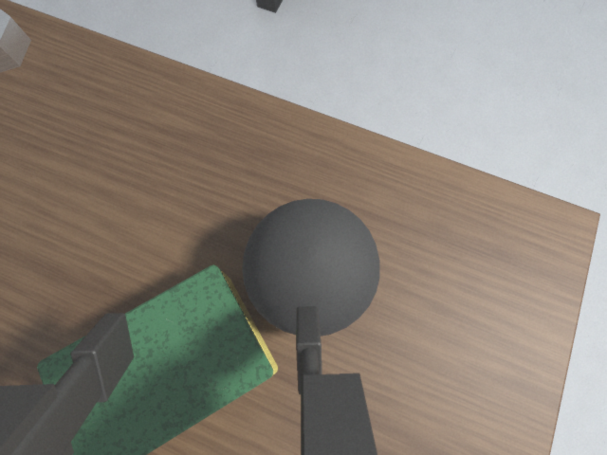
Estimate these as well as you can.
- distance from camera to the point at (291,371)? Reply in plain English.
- The camera is 210 mm from the point at (291,371).
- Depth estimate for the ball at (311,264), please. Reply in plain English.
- That's 160 mm.
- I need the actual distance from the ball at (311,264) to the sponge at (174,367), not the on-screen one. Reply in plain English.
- Estimated: 80 mm.
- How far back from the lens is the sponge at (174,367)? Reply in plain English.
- Depth: 176 mm.
